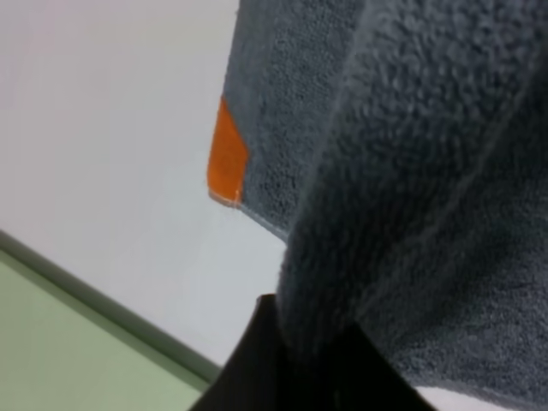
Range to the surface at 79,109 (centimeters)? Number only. 27.8
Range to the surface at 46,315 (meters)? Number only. 0.348
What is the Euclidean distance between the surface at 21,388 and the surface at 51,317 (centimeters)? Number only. 9.4
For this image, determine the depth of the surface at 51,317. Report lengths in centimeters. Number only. 34.6
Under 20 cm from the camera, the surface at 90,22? no
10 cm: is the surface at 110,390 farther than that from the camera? yes
